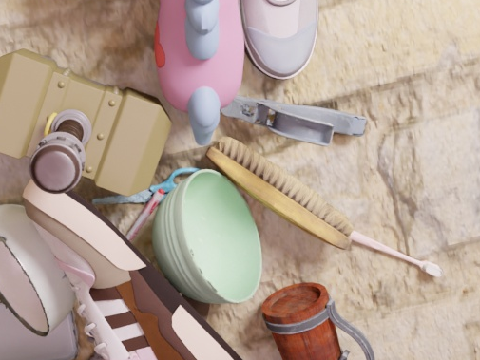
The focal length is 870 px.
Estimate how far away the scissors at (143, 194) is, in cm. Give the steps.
Edges: (96, 204), (196, 167)
Actual size across the line of sight ≈ 12.2 cm
Size in the image = √((196 − 96)² + (204 − 167)²) = 107 px
Distance = focal length × actual size ÷ size in the image = 870 × 12.2 ÷ 107 = 99.2 cm
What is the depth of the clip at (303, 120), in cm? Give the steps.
Edges: (223, 107), (362, 135)
Actual size across the line of sight ≈ 15.6 cm
Size in the image = √((362 − 223)² + (135 − 107)²) = 142 px
Distance = focal length × actual size ÷ size in the image = 870 × 15.6 ÷ 142 = 95.6 cm
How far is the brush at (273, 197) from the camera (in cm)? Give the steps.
Edges: (211, 145), (351, 241)
Actual size across the line of sight ≈ 19.2 cm
Size in the image = √((351 − 211)² + (241 − 145)²) = 170 px
Distance = focal length × actual size ÷ size in the image = 870 × 19.2 ÷ 170 = 98.3 cm
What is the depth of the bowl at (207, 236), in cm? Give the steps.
Edges: (206, 168), (206, 303)
Actual size across the line of sight ≈ 14.8 cm
Size in the image = 303 − 168 = 135 px
Distance = focal length × actual size ÷ size in the image = 870 × 14.8 ÷ 135 = 95.4 cm
